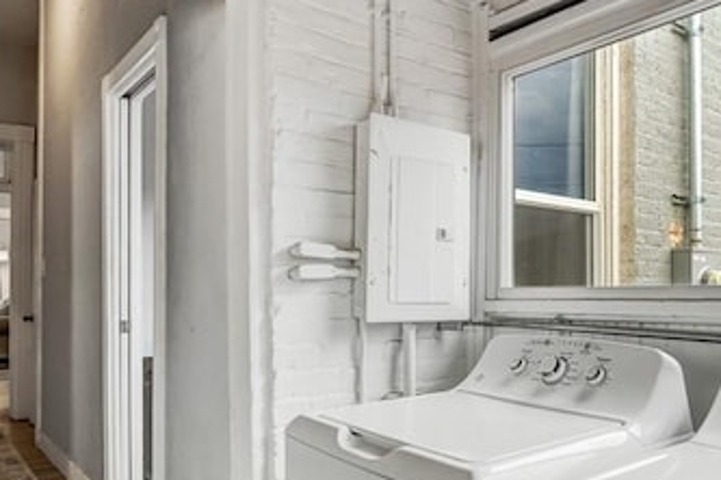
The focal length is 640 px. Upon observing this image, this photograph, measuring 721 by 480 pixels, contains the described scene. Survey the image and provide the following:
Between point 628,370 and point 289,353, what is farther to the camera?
point 289,353

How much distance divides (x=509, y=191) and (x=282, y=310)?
874 millimetres

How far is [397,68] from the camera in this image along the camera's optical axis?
2068mm

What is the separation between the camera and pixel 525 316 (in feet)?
6.48

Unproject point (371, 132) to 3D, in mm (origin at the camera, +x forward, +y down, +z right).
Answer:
(1878, -296, 45)

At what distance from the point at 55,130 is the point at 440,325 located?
327 centimetres

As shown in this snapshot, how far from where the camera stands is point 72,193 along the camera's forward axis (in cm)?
400

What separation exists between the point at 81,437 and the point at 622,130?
10.4ft

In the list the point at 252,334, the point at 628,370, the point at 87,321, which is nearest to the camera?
the point at 628,370

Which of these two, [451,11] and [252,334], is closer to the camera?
[252,334]

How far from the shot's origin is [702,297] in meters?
1.48

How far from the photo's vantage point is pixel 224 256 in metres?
2.04

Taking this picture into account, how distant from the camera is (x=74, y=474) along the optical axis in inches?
147

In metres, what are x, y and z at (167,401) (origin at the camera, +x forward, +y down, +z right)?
(2.51, 0.60, -0.69)

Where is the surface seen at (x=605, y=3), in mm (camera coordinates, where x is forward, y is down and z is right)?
(1779, -666, 693)

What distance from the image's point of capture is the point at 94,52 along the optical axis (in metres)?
3.59

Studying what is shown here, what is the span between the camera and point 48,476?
396 centimetres

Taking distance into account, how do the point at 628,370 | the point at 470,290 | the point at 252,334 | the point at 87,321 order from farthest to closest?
1. the point at 87,321
2. the point at 470,290
3. the point at 252,334
4. the point at 628,370

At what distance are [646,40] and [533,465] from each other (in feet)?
4.63

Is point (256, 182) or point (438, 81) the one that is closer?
point (256, 182)

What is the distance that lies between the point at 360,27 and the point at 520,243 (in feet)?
2.78

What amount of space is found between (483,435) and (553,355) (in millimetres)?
433

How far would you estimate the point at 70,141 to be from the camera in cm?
408
